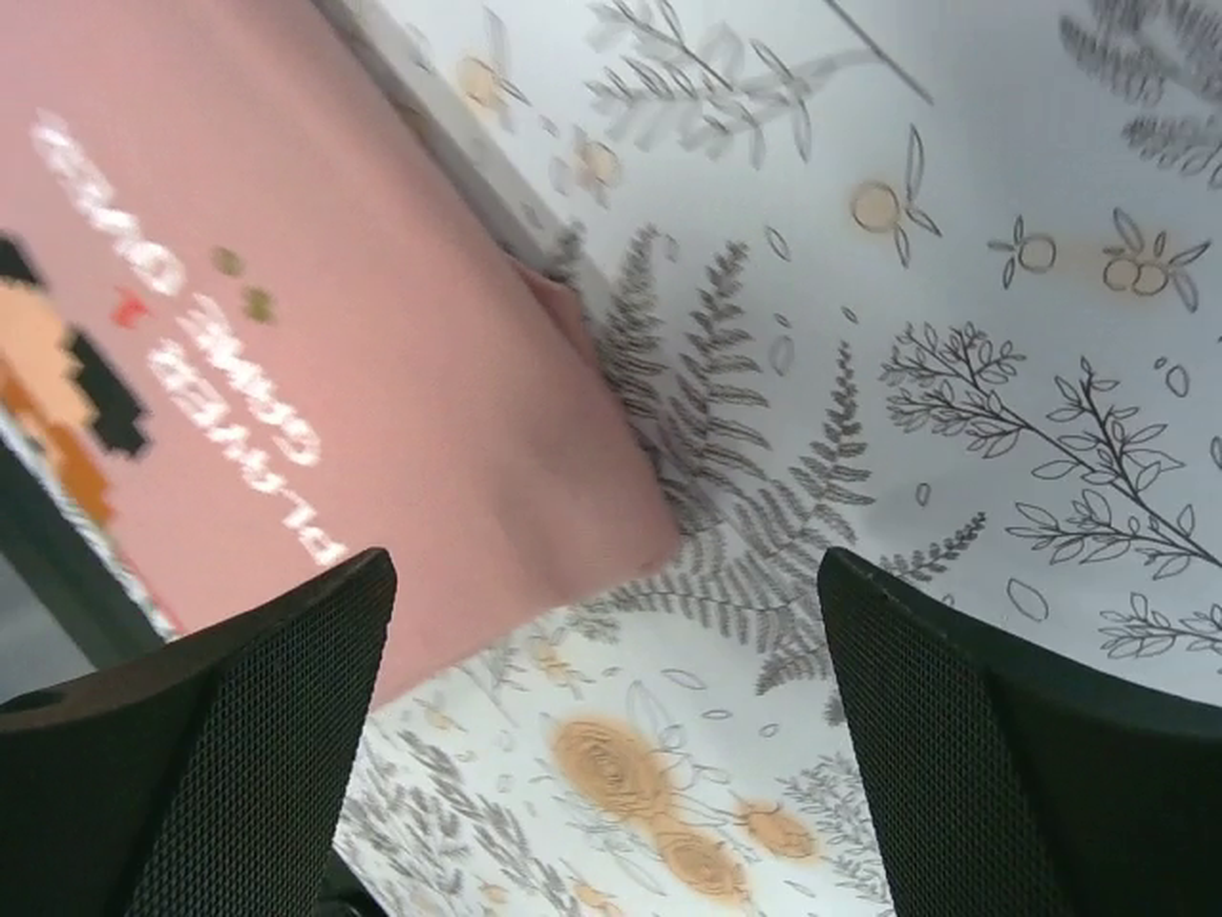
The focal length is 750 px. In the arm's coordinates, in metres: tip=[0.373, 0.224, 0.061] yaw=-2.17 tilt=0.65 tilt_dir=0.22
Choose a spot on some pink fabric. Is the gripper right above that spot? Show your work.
Pink fabric: pixel (214, 190)
Going straight down, the gripper lands at: (649, 521)
Offset right in the picture ≈ -0.117 m
Offset up in the picture ≈ 0.064 m
Picture right, in the arm's axes = (cos(yaw), sin(yaw)) = (cos(-2.17), sin(-2.17)) = (-0.564, -0.826)
Picture up, in the arm's axes = (-sin(yaw), cos(yaw)) = (0.826, -0.564)
Move = offset right · picture right + offset up · picture up = -0.117 · (-0.564, -0.826) + 0.064 · (0.826, -0.564) = (0.119, 0.061) m
Target = tip + move = (0.373, 0.224) + (0.119, 0.061) = (0.492, 0.285) m
Distance to move = √(0.119² + 0.061²) = 0.134 m
Lined up (within 0.02 m)? 0.134 ≥ 0.02, so no
